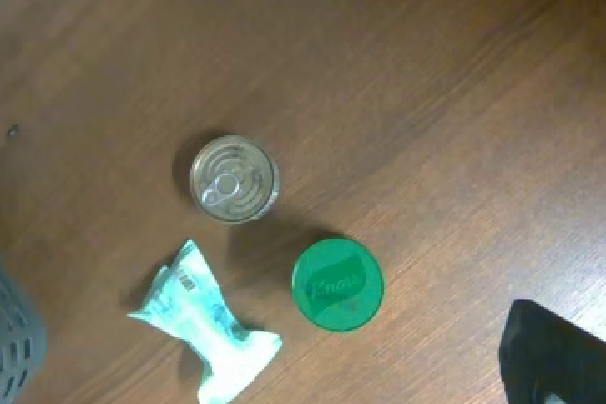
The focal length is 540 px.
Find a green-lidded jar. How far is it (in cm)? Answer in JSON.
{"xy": [338, 279], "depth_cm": 38.8}
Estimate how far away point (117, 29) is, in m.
0.557
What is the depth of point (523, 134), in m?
0.455
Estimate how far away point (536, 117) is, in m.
0.455
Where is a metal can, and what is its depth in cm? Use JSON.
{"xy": [232, 169], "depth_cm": 47.3}
